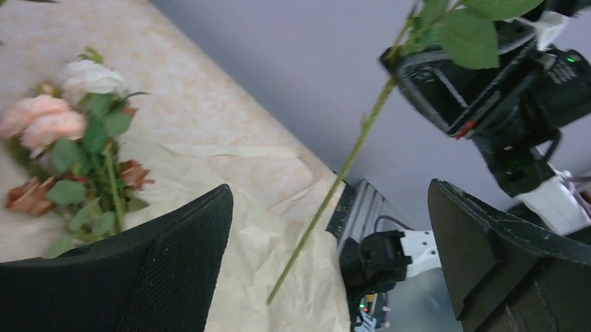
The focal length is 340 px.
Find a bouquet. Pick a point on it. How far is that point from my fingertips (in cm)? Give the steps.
Where the fingertips would meet: pixel (334, 189), depth ≈ 14.9 cm
Bouquet: pixel (62, 126), depth ≈ 40.1 cm
Forward = object depth − fingertip depth = 40.1 − 14.9 = 25.2 cm
Right of the fingertips ≈ -32.9 cm
Down from the fingertips ≈ -4.3 cm
Straight-line distance = √(forward² + right² + down²) = √(25.2² + (-32.9)² + (-4.3)²) = 41.7 cm
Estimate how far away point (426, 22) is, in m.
0.209
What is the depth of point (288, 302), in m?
0.518
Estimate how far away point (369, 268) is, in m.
0.545
